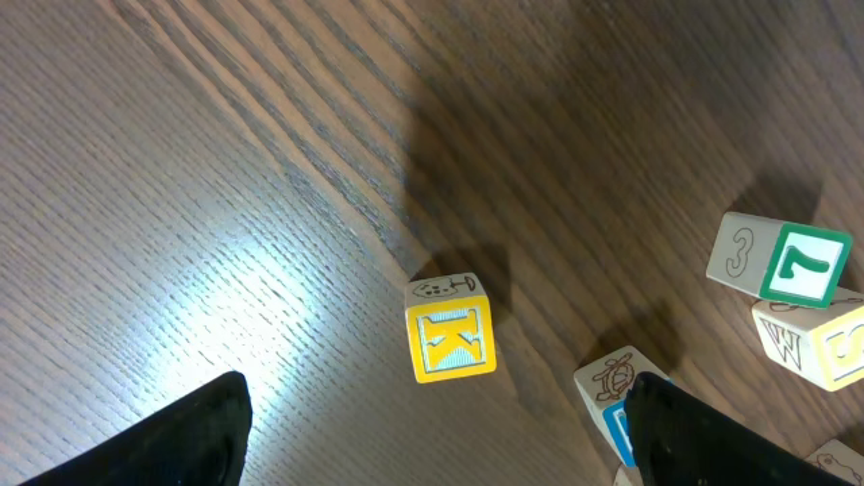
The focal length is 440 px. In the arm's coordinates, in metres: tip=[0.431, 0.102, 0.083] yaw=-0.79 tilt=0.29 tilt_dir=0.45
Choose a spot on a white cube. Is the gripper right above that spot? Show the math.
White cube: pixel (604, 378)
Where the gripper would land: (416, 309)
Gap right in the image ≈ 0.079 m
Gap up in the image ≈ -0.038 m
Image right, in the arm's axes = (cos(yaw), sin(yaw)) = (cos(-0.79), sin(-0.79)) = (0.704, -0.710)
Image up, in the arm's axes = (-sin(yaw), cos(yaw)) = (0.710, 0.704)
Move = gap right · image right + gap up · image up = 0.079 · (0.704, -0.710) + (-0.038) · (0.710, 0.704) = (0.029, -0.083) m
New position = tip + move = (0.431, 0.102) + (0.029, -0.083) = (0.460, 0.019) m
Distance to move = √(0.029² + (-0.083)²) = 0.088 m
Lined up (within 0.02 m)? 0.088 ≥ 0.02, so no
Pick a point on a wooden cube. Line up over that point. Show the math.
Wooden cube: pixel (448, 315)
Where the gripper would land: (416, 309)
Gap right in the image ≈ 0.011 m
Gap up in the image ≈ -0.002 m
Image right, in the arm's axes = (cos(yaw), sin(yaw)) = (cos(-0.79), sin(-0.79)) = (0.704, -0.710)
Image up, in the arm's axes = (-sin(yaw), cos(yaw)) = (0.710, 0.704)
Move = gap right · image right + gap up · image up = 0.011 · (0.704, -0.710) + (-0.002) · (0.710, 0.704) = (0.006, -0.009) m
New position = tip + move = (0.431, 0.102) + (0.006, -0.009) = (0.437, 0.093) m
Distance to move = √(0.006² + (-0.009)²) = 0.011 m
Lined up already (within 0.02 m)? 0.011 < 0.02, so yes
